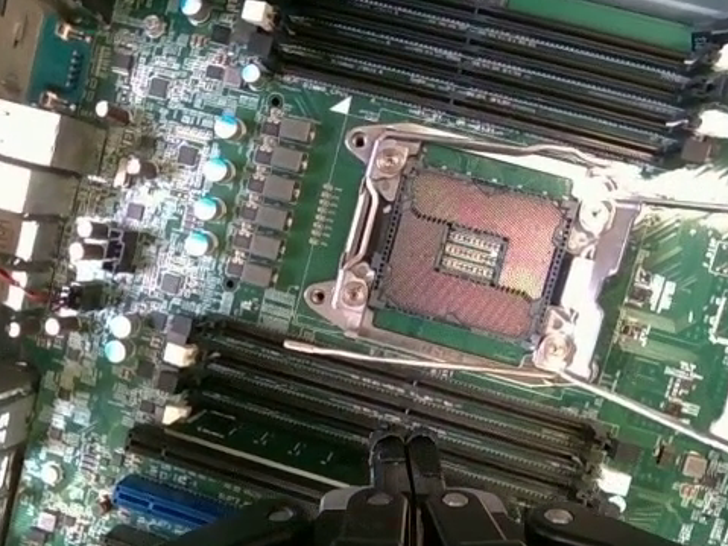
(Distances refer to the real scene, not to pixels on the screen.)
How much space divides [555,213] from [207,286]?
0.124m

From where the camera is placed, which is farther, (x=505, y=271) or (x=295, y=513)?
(x=505, y=271)

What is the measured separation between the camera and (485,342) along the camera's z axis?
20.5 cm

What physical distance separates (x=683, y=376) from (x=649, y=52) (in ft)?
0.351

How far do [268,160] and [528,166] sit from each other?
0.292 ft

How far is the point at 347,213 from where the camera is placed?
209mm

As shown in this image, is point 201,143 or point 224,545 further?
point 201,143

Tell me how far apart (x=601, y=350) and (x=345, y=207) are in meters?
0.100

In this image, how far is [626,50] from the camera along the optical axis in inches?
7.61

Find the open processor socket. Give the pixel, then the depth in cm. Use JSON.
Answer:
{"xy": [476, 251], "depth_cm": 20.3}

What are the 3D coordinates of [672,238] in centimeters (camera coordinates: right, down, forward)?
(10.2, -1.2, 19.7)

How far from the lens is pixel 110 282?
8.64 inches

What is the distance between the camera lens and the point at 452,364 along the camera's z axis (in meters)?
0.196

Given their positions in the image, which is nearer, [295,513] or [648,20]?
[295,513]

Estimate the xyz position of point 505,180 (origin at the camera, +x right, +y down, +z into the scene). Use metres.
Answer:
(0.048, -0.031, 0.203)

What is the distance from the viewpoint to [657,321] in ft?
0.654

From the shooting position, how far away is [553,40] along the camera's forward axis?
19.6 centimetres

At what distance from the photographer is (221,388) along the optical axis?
209 millimetres
